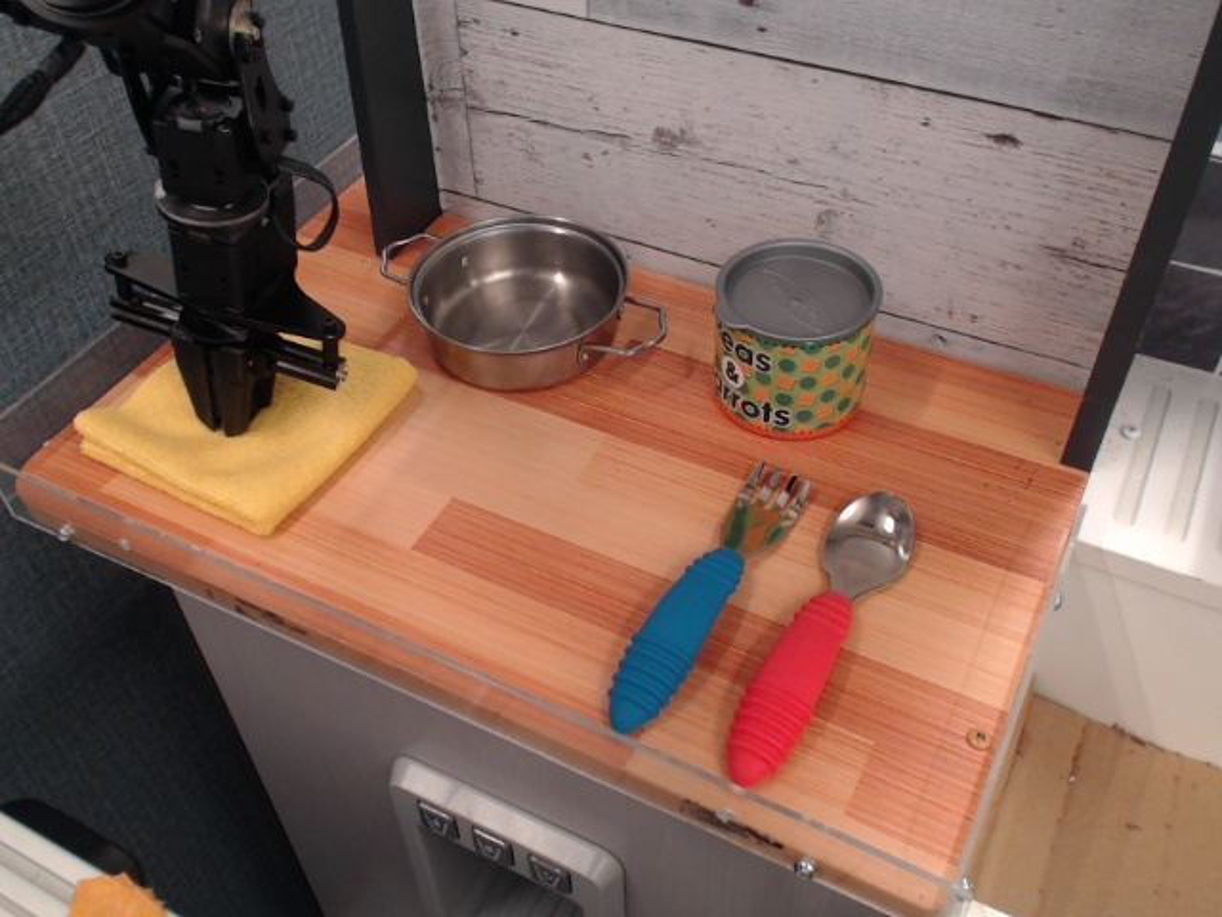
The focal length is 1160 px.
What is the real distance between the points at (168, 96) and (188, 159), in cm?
2.4
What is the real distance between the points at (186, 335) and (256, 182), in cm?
7.1
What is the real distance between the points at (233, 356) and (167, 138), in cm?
9.1
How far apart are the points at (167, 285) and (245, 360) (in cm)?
4.3
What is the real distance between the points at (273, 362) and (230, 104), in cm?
10.4
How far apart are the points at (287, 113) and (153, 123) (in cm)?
5.2
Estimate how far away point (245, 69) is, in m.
0.385
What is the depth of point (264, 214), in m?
0.446
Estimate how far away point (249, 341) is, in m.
0.465
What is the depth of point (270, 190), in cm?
44.5
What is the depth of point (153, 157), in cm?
42.5
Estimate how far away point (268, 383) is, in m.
0.501
